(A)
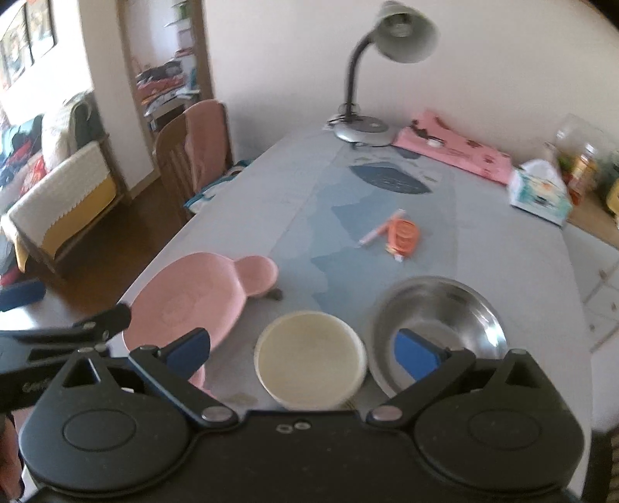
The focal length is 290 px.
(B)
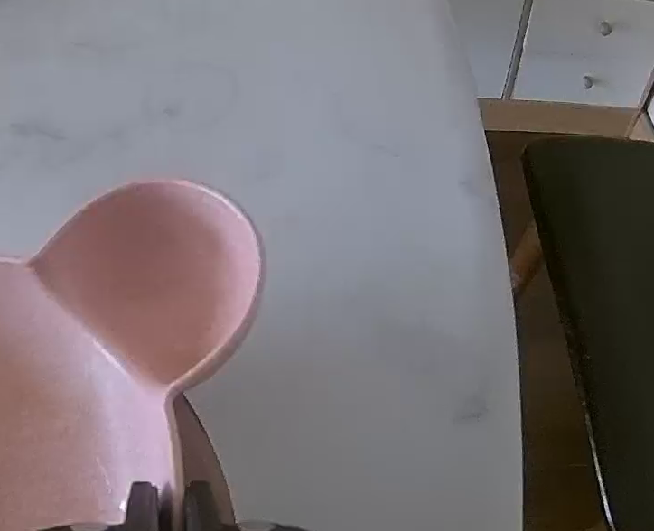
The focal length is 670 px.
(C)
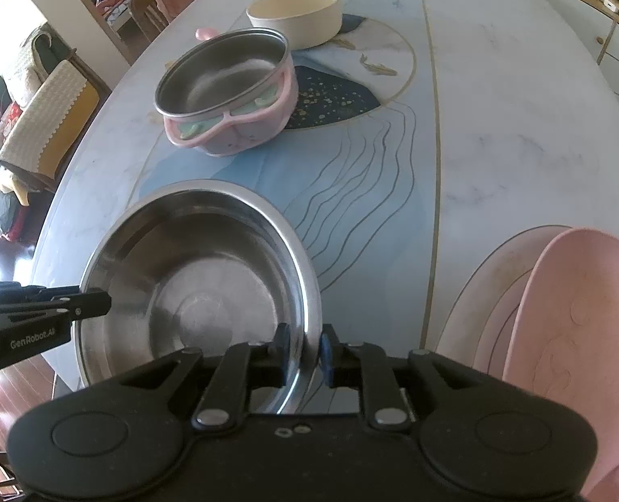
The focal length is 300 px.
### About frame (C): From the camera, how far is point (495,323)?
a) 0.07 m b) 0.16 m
b

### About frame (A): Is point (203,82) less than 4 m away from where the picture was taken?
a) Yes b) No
a

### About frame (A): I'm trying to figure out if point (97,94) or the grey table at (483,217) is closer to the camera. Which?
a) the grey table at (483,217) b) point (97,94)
a

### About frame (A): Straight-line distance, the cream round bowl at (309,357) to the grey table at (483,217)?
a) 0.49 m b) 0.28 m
a

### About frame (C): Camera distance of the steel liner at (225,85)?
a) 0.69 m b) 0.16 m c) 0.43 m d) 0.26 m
d

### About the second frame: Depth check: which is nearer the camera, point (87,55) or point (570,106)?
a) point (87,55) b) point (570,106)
a

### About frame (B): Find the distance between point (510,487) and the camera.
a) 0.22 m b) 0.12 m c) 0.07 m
a

